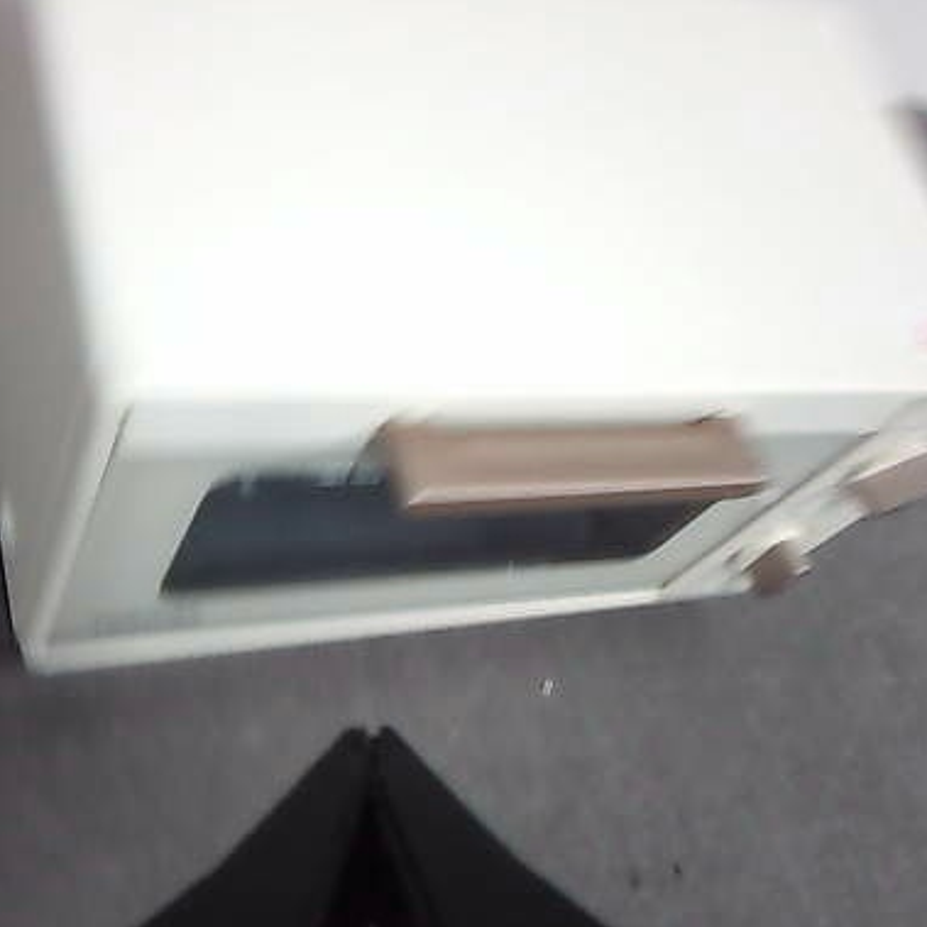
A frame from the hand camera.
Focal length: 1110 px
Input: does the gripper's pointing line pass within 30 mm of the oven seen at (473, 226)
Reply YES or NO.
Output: NO.
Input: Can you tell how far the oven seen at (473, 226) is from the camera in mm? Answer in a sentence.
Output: The z-distance from the camera to the oven seen at (473, 226) is 344 mm.
